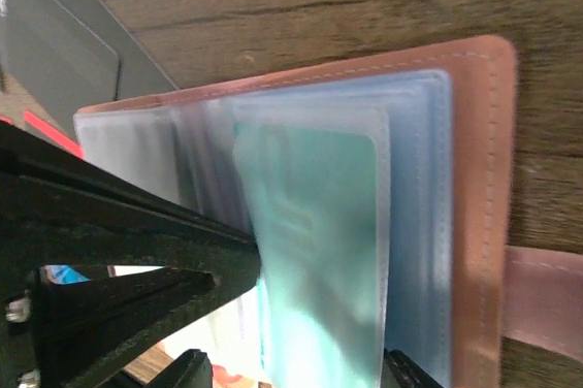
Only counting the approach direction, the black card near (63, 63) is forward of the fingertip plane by 11 cm.
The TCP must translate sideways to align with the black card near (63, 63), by 10 cm to the left.
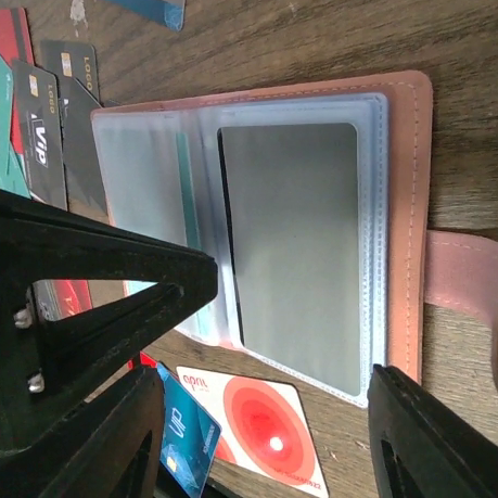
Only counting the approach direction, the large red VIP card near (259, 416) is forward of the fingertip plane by 7 cm.
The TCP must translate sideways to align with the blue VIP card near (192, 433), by 4 cm to the left.
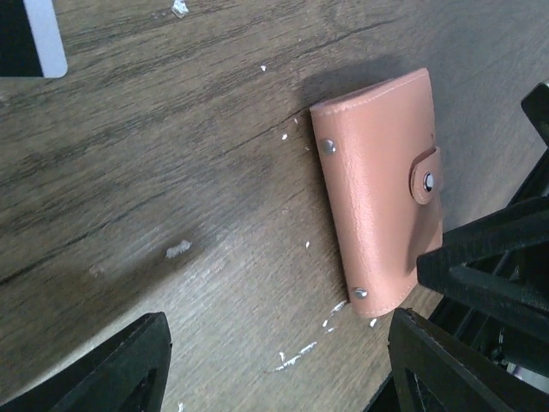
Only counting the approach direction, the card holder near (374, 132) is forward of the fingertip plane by 7 cm.
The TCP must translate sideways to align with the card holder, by 4 cm to the right.
